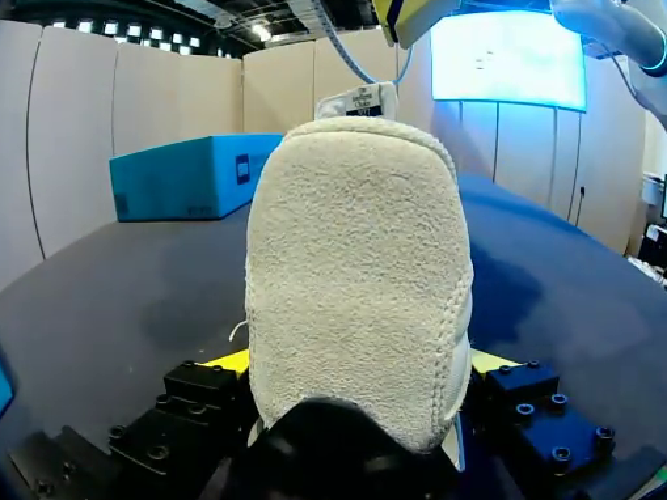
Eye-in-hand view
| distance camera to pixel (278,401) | 0.08 m |
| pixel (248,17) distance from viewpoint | 3.65 m |
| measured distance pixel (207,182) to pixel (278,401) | 0.42 m |
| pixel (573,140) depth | 1.50 m |
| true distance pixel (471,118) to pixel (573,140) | 0.95 m |
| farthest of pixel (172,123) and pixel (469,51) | Pixel (172,123) |
